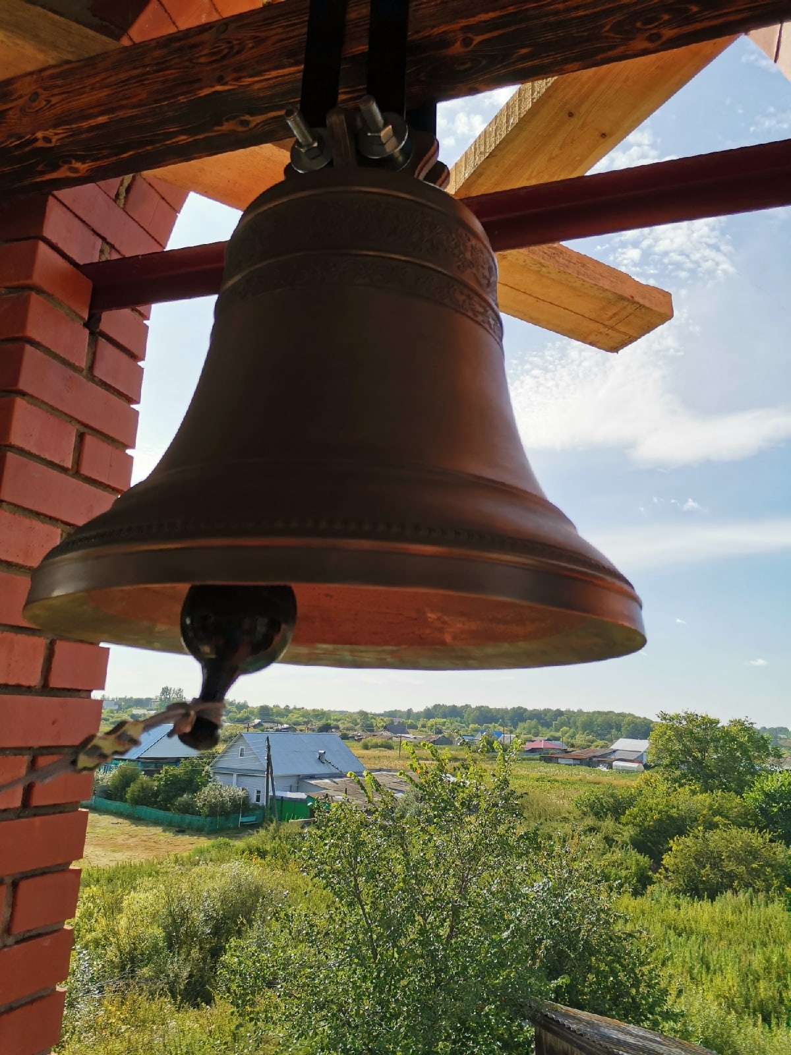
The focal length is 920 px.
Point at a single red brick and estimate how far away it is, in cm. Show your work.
Location: (108, 219)
Opposite edges: (56, 191), (154, 252)
Span in the image = √((154 − 56)² + (252 − 191)²) = 115 px
Actual span ≈ 14.7 cm
Depth = focal length × actual span ÷ span in the image = 920 × 14.7 ÷ 115 = 117.6 cm
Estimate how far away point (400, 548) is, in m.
0.54
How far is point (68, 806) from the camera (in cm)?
105.7
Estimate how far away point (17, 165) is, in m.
0.95
